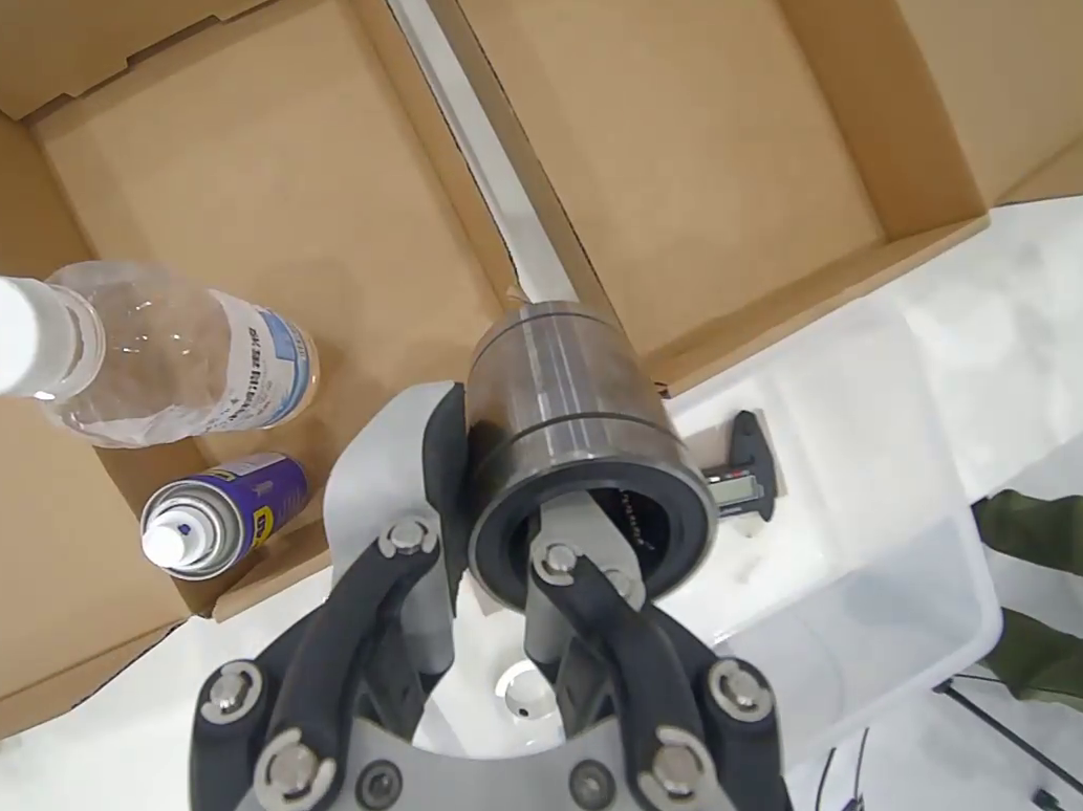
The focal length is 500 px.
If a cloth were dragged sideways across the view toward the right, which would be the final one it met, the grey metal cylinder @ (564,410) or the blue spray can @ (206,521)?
the grey metal cylinder

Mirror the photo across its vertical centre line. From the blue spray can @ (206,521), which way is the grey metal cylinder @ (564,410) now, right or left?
left

